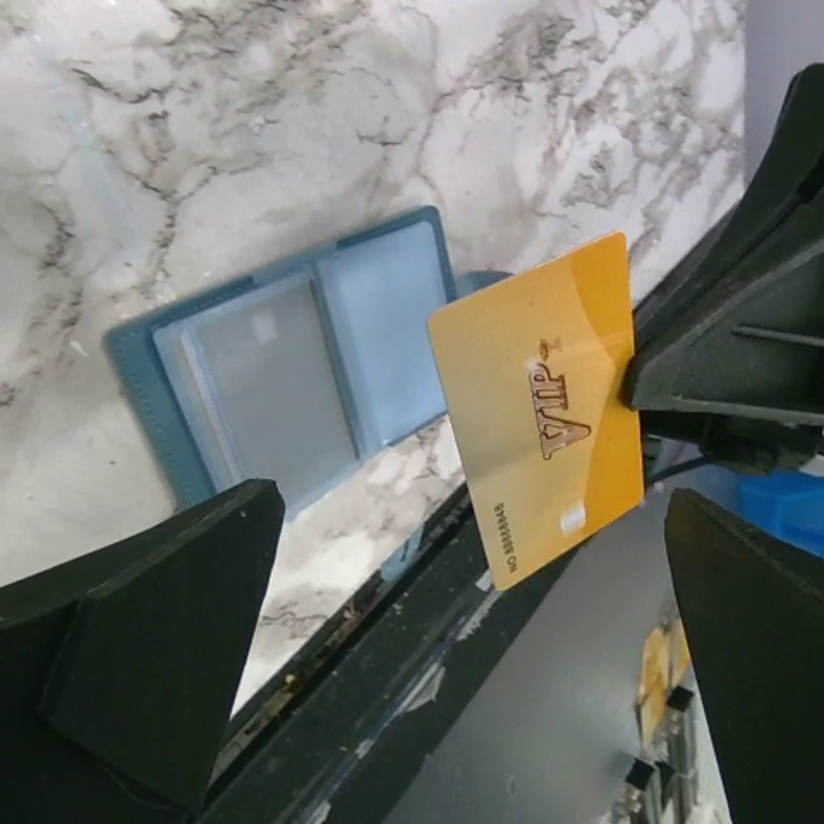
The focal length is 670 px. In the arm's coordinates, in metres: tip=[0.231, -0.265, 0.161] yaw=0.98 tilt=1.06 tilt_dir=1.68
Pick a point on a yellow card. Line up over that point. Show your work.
Yellow card: pixel (533, 351)
Spot straight below the gripper: (143, 407)
Gap right in the image ≈ 0.021 m
Gap up in the image ≈ 0.031 m
Image right, in the arm's axes = (cos(yaw), sin(yaw)) = (cos(0.98), sin(0.98)) = (0.557, 0.830)
Image up, in the arm's axes = (-sin(yaw), cos(yaw)) = (-0.830, 0.557)
Move = gap right × image right + gap up × image up = 0.021 × (0.557, 0.830) + 0.031 × (-0.830, 0.557) = (-0.014, 0.035) m
Goal = tip + move = (0.231, -0.265) + (-0.014, 0.035) = (0.217, -0.230) m
Distance to move = √((-0.014)² + 0.035²) = 0.038 m
Lined up before moving (within 0.02 m)? 0.038 ≥ 0.02, so no
